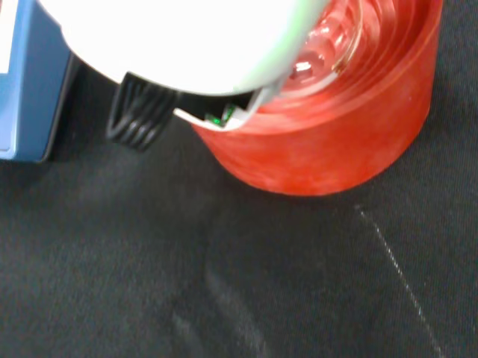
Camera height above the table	16 cm.
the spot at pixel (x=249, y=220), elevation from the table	0 cm.
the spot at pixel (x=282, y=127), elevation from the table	5 cm.
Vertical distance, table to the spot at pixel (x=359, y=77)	4 cm.
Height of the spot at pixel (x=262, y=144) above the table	4 cm.
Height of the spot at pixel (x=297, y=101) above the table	4 cm.
